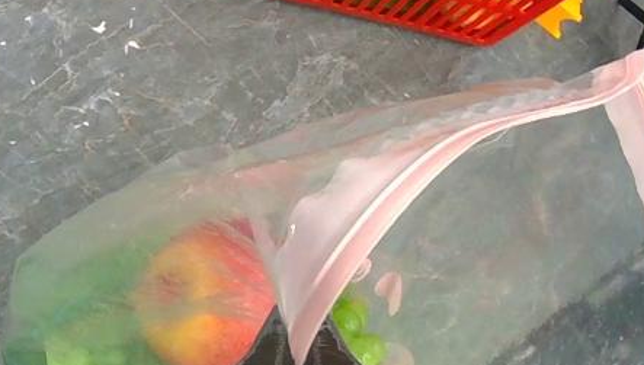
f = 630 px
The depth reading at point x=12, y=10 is 42.6 centimetres.
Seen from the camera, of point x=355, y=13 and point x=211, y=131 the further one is point x=355, y=13.
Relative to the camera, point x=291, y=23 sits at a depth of 51.3 centimetres.
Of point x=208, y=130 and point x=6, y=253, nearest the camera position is point x=6, y=253.
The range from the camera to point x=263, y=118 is 47.1 centimetres.
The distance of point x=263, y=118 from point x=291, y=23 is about 9.1 centimetres.
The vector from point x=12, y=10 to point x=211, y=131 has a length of 15.3 centimetres.
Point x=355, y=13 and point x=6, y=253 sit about 32.1 centimetres from each other.
